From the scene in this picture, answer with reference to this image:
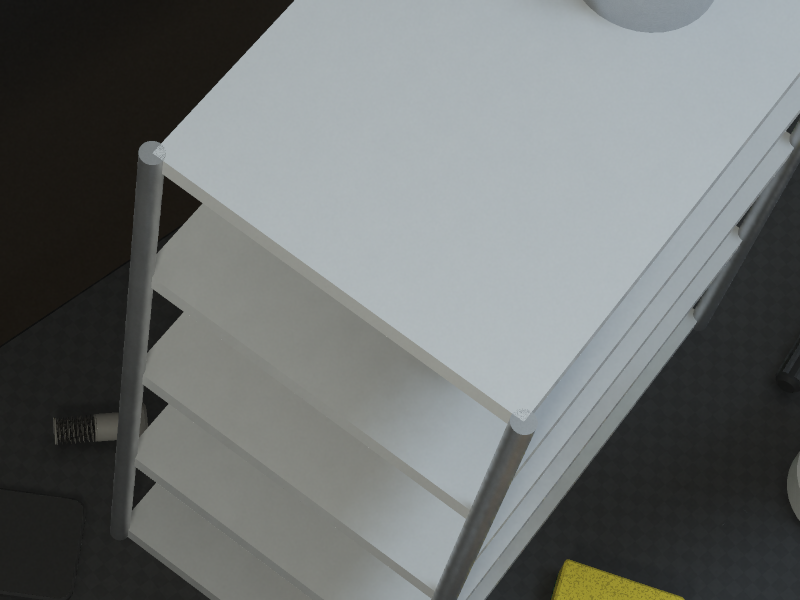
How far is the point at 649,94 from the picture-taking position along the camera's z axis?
132.3 cm

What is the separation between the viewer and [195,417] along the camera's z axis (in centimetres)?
150.7

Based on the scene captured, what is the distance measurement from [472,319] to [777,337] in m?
0.687

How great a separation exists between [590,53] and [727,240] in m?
0.452

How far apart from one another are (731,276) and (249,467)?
1.294 feet

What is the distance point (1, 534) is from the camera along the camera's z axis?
174.1 cm

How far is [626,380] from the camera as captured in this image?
1698mm

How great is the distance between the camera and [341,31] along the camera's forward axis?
1315 mm

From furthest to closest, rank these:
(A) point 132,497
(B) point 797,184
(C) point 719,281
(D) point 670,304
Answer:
(B) point 797,184 > (C) point 719,281 > (A) point 132,497 > (D) point 670,304

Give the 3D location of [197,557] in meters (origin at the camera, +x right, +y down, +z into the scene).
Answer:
(-0.140, 0.178, 1.746)

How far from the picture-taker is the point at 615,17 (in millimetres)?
1333

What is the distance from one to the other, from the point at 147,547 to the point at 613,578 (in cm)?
32.4

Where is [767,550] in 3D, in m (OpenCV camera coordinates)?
(0.264, 0.180, 1.819)

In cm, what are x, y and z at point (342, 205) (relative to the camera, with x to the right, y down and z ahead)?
(-2.9, -4.8, 127.1)

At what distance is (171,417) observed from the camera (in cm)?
164.4

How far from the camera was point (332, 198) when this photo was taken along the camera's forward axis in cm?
127.2

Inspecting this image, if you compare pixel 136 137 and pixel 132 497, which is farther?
pixel 136 137

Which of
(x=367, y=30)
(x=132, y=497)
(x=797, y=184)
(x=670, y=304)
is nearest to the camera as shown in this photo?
(x=367, y=30)

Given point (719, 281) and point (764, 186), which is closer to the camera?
point (764, 186)

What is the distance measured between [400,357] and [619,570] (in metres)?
0.467

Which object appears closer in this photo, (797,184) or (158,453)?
(158,453)

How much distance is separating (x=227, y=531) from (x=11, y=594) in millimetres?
192

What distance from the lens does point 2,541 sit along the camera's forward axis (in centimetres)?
173.9
